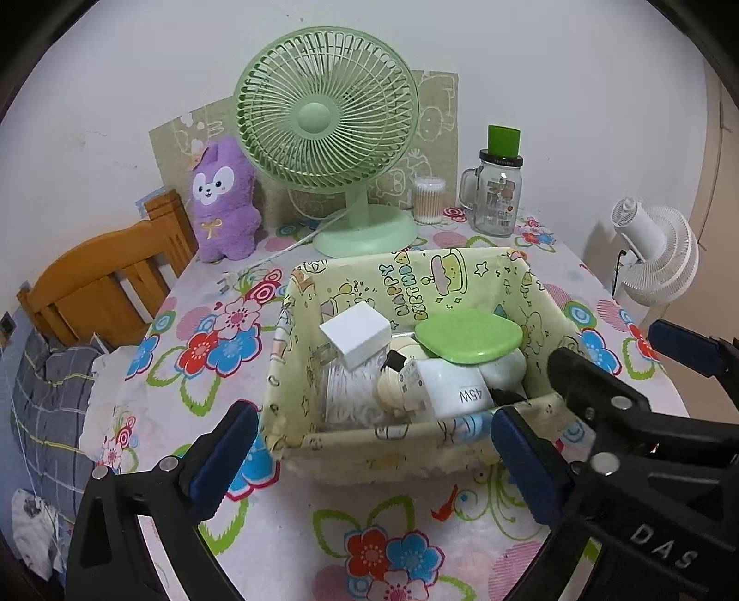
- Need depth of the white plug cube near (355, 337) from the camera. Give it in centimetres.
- 21.6 centimetres from the camera.
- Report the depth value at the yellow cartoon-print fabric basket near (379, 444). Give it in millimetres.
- Maybe 119 millimetres.
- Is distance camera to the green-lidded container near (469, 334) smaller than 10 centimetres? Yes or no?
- No
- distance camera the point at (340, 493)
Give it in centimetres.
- I'd say 18.6 centimetres.
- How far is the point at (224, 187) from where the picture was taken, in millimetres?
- It's 382 millimetres away.
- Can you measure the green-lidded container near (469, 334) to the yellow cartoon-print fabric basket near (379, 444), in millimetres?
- It comes to 121 millimetres.
